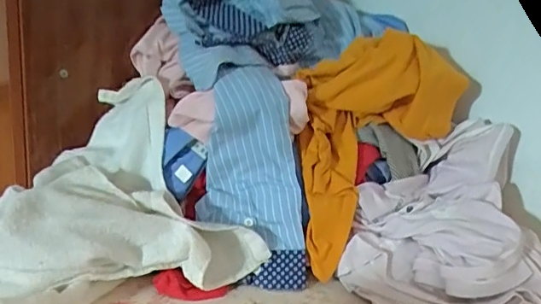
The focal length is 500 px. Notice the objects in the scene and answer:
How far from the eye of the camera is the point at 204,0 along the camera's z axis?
70.2 cm

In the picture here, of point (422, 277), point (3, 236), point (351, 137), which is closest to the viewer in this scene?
point (3, 236)

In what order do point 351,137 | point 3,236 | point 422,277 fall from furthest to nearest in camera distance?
1. point 351,137
2. point 422,277
3. point 3,236

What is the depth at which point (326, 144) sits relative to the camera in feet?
2.104

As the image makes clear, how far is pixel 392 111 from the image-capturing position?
0.682m

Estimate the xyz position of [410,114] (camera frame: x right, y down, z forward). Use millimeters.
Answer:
(193, -52, 682)

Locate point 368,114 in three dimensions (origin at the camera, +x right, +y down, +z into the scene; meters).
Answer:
(0.134, -0.052, 0.682)

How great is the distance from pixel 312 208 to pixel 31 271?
0.317 meters

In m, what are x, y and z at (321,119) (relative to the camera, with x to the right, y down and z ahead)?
(0.066, -0.042, 0.646)

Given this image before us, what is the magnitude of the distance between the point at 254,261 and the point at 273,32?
312 mm

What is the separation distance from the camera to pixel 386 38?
27.19 inches

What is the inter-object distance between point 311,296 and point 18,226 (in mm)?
330

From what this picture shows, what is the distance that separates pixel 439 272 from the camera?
56.3 cm

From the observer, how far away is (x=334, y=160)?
25.05 inches

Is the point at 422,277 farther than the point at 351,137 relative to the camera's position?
No

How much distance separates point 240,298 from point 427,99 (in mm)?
362

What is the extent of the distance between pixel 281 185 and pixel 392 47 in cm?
25.0

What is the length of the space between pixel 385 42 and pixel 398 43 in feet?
0.058

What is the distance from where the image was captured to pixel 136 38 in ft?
2.380

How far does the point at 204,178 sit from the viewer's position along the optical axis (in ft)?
2.072

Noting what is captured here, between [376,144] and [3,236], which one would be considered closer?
[3,236]

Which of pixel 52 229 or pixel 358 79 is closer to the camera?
pixel 52 229

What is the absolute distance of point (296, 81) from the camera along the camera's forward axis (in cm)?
64.1
